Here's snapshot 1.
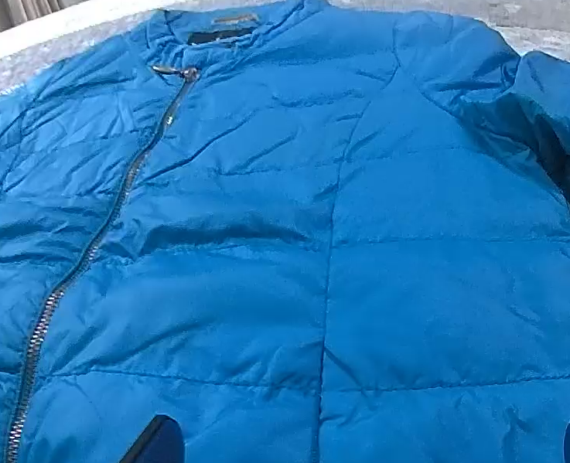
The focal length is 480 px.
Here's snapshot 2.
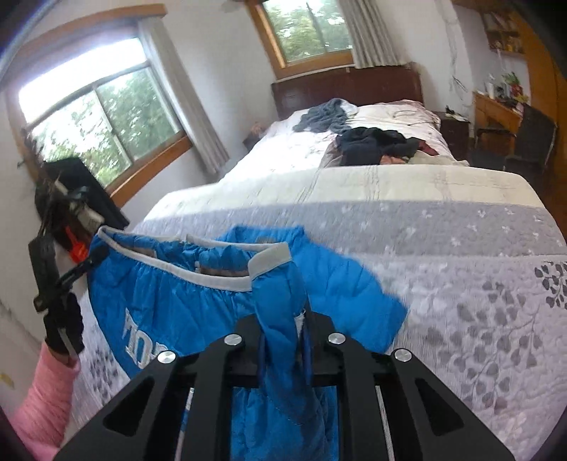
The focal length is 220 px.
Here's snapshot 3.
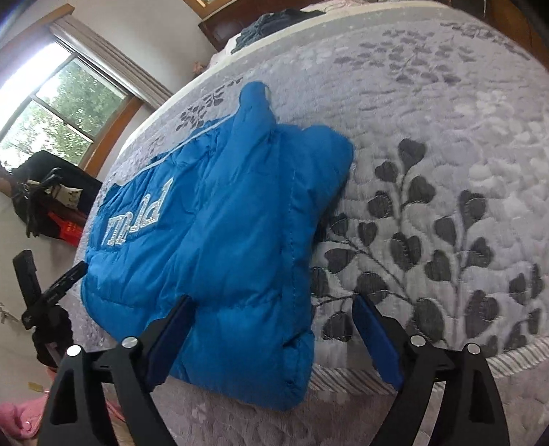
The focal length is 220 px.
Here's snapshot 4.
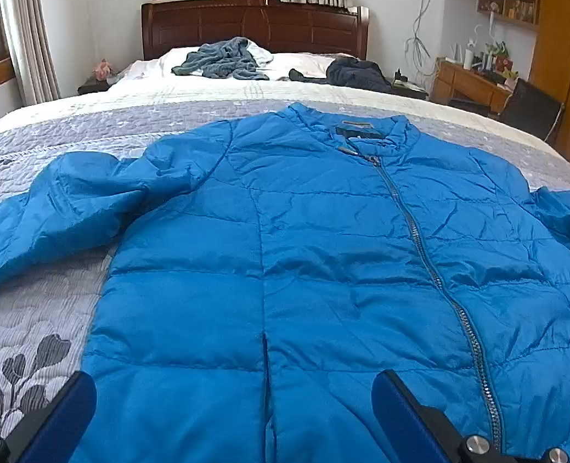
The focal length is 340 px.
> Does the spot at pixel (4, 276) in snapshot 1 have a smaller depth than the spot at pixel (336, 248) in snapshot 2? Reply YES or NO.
YES
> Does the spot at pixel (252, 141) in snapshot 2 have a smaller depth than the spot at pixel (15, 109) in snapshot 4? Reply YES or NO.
NO
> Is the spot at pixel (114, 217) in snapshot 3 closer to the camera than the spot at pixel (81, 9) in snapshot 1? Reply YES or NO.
YES
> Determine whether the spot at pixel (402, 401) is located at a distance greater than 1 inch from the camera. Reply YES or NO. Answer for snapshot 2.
YES
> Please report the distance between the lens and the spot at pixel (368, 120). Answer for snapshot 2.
Around 66.6 inches
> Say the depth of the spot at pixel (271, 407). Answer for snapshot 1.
Around 6.0 inches
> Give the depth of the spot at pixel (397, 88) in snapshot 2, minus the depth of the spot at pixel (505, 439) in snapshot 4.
60.9 inches
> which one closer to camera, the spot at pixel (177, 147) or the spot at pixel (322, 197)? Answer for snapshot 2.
The spot at pixel (322, 197)
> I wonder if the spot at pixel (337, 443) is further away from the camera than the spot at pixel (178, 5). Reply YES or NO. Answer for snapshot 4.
NO
